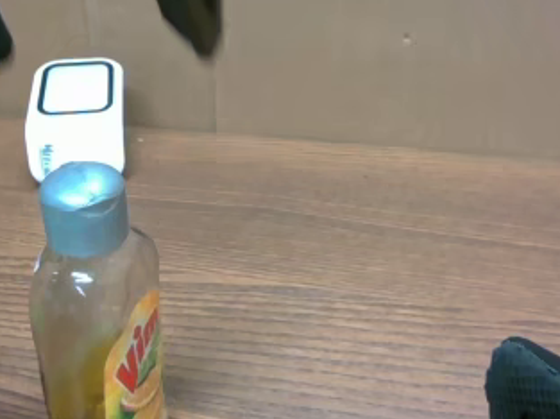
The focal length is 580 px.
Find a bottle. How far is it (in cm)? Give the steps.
Location: (95, 289)
Edge pixels: (31, 327), (157, 316)
Apparent size = √((157 - 31)² + (327 - 316)²) = 126 px
Real size ≈ 4.8 cm
Depth = focal length · real size / apparent size = 580 · 4.8 / 126 = 22.1 cm
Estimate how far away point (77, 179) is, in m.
0.21
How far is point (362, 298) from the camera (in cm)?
39.6
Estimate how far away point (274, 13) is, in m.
0.59
